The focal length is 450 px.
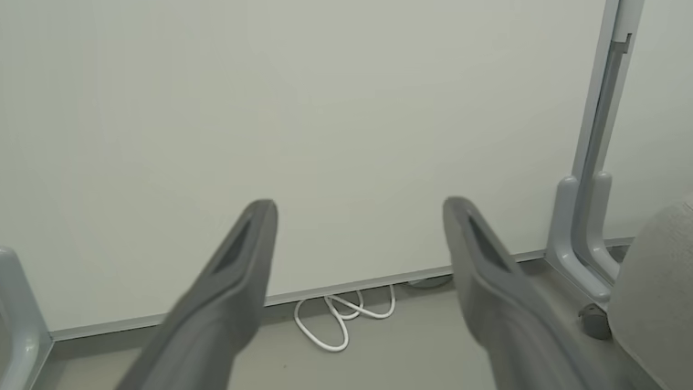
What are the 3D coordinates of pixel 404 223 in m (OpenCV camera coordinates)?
(0.106, 0.050, 0.797)

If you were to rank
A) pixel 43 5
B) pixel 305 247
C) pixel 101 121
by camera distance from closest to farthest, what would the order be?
pixel 43 5
pixel 101 121
pixel 305 247

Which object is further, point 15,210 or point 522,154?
point 522,154

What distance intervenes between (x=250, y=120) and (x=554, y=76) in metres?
0.503

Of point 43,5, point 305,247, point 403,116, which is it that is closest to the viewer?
point 43,5

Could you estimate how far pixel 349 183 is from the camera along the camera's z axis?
73.7cm

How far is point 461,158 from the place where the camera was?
29.88 inches

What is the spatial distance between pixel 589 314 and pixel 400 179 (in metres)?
0.429

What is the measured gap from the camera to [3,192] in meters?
0.641

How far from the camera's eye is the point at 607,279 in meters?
0.845

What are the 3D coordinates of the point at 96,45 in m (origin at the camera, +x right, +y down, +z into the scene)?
(-0.320, -0.193, 0.580)

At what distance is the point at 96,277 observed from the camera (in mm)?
726

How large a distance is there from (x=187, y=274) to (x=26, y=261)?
23.2 cm

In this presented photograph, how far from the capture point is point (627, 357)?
2.022 ft

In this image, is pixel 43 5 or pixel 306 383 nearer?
pixel 43 5

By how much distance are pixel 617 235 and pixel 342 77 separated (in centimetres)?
70.0

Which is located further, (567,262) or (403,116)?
(567,262)

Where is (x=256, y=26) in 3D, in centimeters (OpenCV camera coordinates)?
(-12.2, -23.0, 60.5)

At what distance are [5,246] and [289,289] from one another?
1.421ft

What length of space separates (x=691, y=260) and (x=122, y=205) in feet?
2.504

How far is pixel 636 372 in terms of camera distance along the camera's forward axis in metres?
0.604

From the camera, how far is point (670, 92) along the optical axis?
784 mm

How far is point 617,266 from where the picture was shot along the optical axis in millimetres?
850
